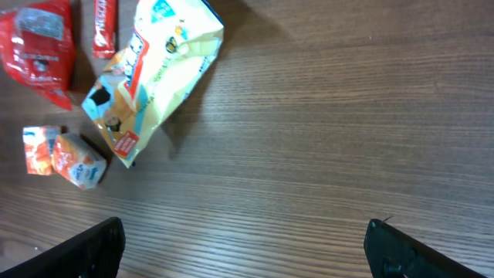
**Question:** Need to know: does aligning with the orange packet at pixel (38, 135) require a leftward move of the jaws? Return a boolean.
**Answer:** true

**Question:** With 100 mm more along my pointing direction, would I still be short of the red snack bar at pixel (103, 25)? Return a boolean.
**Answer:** true

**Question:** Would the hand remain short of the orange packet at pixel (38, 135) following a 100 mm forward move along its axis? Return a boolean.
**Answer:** true

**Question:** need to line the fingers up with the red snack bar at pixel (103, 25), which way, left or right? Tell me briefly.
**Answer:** I'd say left.

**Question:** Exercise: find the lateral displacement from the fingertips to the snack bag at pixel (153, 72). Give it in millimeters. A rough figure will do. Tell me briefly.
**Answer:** It's 93 mm to the left.

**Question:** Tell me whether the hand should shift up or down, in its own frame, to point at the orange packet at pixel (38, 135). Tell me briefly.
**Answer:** Move down.

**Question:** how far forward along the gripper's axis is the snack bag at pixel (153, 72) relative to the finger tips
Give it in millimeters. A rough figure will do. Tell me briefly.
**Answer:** 184 mm forward.

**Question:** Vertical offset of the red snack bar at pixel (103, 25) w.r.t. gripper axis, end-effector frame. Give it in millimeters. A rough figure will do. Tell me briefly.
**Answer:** Move 71 mm up.

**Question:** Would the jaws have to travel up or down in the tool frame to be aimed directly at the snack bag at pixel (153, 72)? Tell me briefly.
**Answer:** It's up in the gripper's frame.

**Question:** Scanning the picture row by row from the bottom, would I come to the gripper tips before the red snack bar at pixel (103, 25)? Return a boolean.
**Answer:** True.

